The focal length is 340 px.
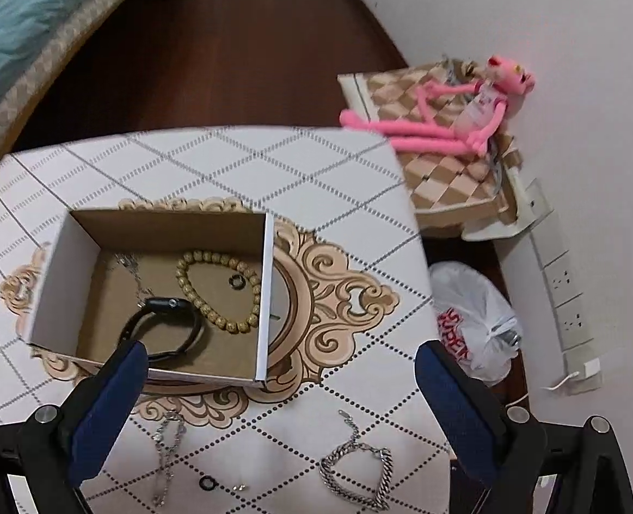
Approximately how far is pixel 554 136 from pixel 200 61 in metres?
1.281

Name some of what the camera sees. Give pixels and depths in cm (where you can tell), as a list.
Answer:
- earring (240,487): 21.1 cm
- table (327,184): 34.7 cm
- open cardboard box (262,298)
- wooden bead bracelet (218,292)
- chunky curb-link bracelet (360,469)
- thin silver necklace (134,268)

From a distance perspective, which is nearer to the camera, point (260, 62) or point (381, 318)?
point (381, 318)

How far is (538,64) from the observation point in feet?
1.660

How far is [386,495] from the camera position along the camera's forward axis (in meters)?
0.219

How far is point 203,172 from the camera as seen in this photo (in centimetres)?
33.7

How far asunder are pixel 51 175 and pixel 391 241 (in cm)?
41.2

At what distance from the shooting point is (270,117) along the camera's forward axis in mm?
1027

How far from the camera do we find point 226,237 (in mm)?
268

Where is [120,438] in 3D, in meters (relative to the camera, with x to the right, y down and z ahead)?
(-0.156, 0.153, 0.212)

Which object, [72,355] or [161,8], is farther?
[161,8]

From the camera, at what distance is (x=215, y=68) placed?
1139mm

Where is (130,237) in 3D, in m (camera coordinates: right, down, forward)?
(-0.163, -0.016, 0.264)

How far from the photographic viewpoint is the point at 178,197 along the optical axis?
32.0cm

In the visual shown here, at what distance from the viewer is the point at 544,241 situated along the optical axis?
0.590m

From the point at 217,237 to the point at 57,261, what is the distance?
0.456ft

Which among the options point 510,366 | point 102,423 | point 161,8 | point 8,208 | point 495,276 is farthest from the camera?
point 161,8

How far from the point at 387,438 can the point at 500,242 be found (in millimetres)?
667
